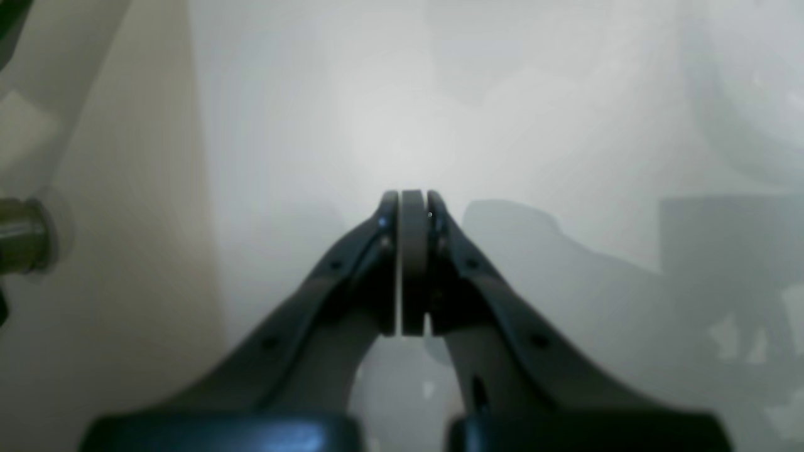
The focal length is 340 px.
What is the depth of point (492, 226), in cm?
14.3
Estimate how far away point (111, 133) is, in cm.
22.5
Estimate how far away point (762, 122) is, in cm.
10.7
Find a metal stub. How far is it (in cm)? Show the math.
Pixel: (19, 235)
Edge pixels: (27, 199), (27, 272)
Apparent span = 272 - 199 = 73 px
Physical span: about 5.7 cm
Depth = focal length * physical span / apparent span = 340 * 5.7 / 73 = 26.5 cm
